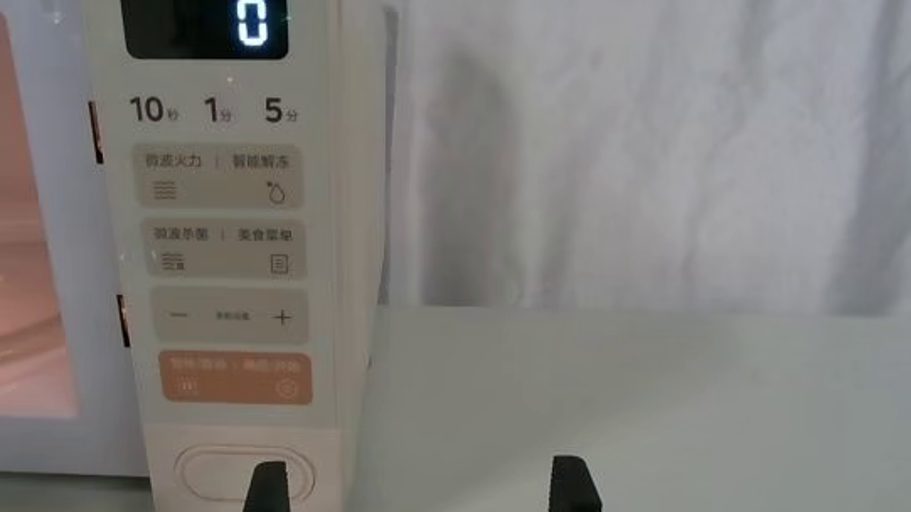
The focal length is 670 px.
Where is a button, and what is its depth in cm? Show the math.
Pixel: (218, 177)
Opposite edges: (135, 175), (301, 177)
Size in pixels = sqrt((301 - 135)^2 + (177 - 175)^2) = 166 px
Physical size: about 5.8 cm
Depth = focal length * physical size / size in pixels = 670 * 5.8 / 166 = 23.4 cm
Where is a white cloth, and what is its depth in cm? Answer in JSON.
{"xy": [664, 95], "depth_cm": 54.0}
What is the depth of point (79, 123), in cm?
22.3
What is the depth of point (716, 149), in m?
0.55
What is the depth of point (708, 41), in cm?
52.2
